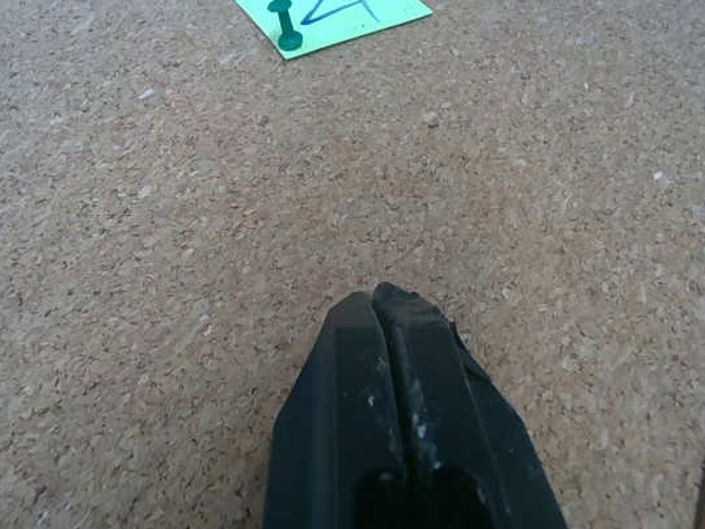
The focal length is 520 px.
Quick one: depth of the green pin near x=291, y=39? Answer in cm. Estimated at 15.2 cm.
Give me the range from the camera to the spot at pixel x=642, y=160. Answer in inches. Looks like 5.2 in.
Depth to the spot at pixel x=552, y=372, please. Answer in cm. 10.1 cm.
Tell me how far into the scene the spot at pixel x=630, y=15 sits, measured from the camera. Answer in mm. I'd estimate 168 mm.
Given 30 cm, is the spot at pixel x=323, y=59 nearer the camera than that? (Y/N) Y
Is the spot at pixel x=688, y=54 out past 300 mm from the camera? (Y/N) N
